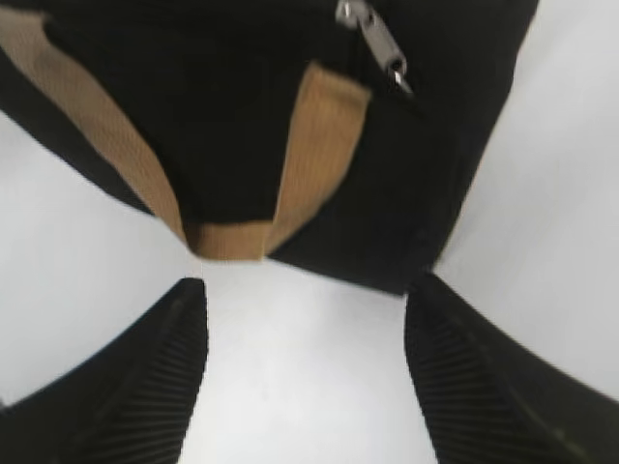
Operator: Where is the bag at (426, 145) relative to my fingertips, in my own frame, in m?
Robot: right by 0.068, up by 0.000 and forward by 0.150
